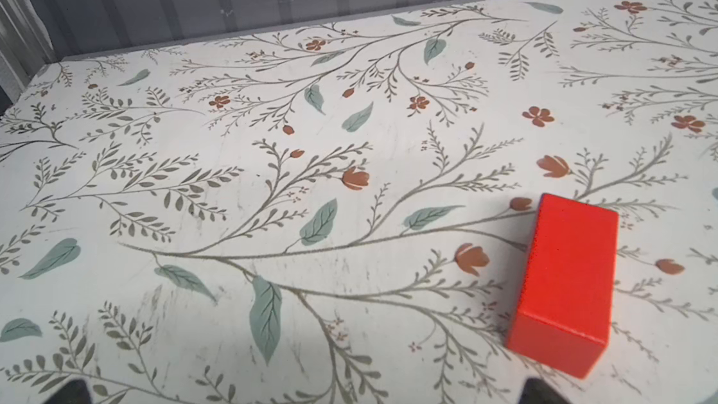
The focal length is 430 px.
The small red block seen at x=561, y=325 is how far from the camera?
Somewhere near 15.0 centimeters.

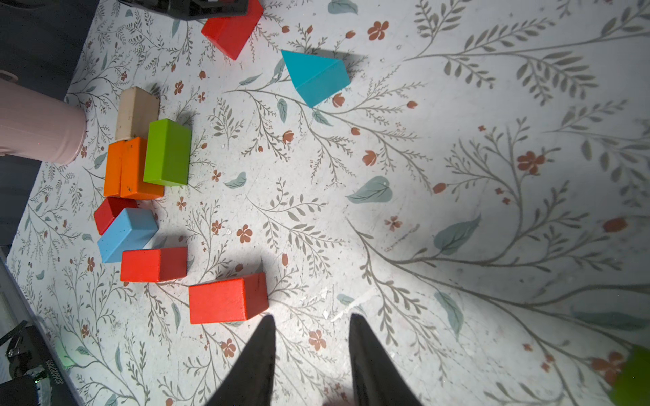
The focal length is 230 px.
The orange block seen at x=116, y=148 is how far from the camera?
Somewhere near 26.2 centimeters.

